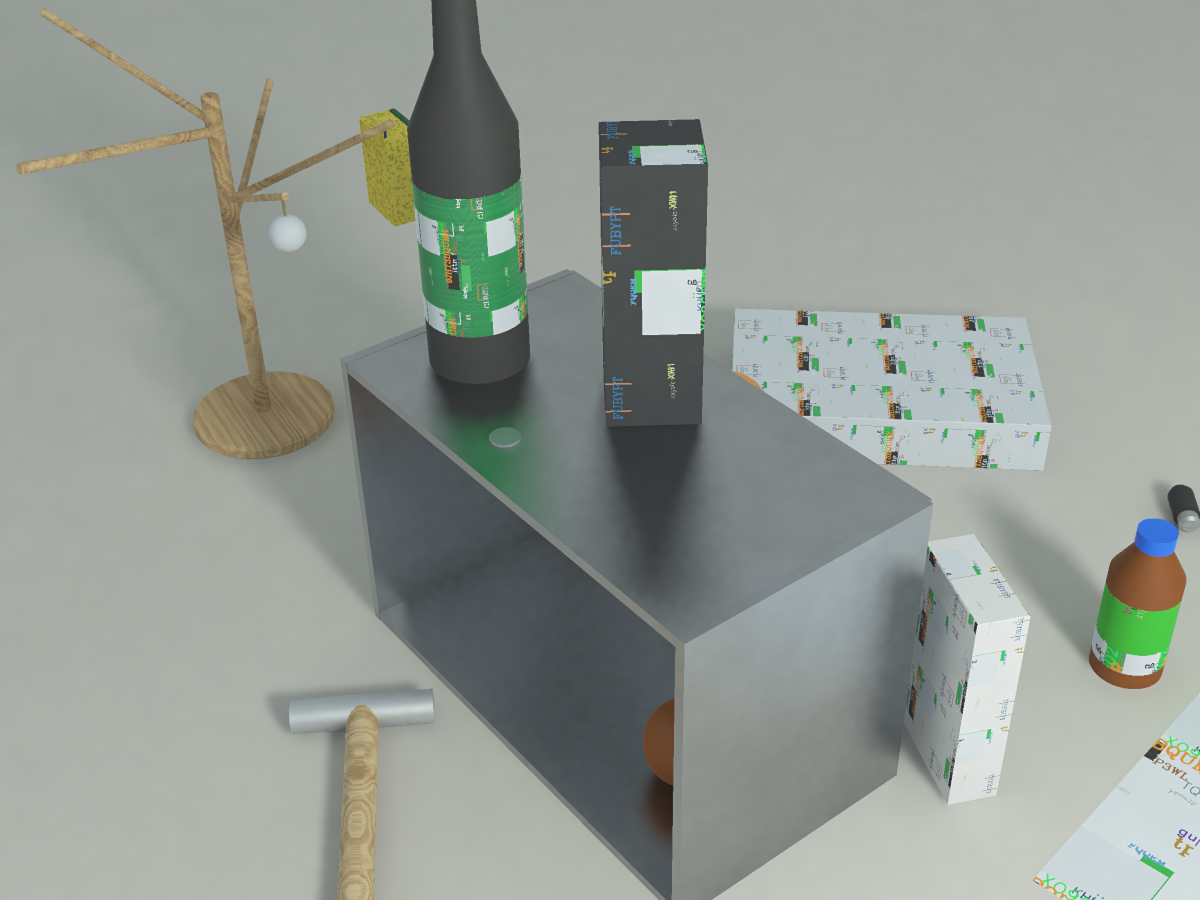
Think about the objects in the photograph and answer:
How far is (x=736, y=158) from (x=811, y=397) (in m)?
0.626

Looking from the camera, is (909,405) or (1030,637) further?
(909,405)

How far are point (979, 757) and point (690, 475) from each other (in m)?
0.303

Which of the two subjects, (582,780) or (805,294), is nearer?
(582,780)

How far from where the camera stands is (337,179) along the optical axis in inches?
79.04

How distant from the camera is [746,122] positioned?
6.968ft

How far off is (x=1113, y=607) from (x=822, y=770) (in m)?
0.286

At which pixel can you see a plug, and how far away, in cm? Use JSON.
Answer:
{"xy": [1184, 508], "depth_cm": 140.7}

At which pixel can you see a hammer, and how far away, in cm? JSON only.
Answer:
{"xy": [360, 767], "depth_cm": 116.9}

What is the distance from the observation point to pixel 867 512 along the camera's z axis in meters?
1.030

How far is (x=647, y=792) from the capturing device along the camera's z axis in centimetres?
116.7

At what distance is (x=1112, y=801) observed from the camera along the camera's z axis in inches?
45.79

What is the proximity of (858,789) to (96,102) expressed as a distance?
1565 millimetres

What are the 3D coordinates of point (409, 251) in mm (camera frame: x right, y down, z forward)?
(-223, -232, 1853)

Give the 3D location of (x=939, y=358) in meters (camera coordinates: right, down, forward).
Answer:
(0.333, -0.090, 1.552)

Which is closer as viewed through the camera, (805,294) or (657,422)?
(657,422)

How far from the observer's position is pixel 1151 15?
2409 millimetres

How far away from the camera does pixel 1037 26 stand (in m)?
2.381

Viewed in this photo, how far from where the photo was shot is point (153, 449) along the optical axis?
154.2cm
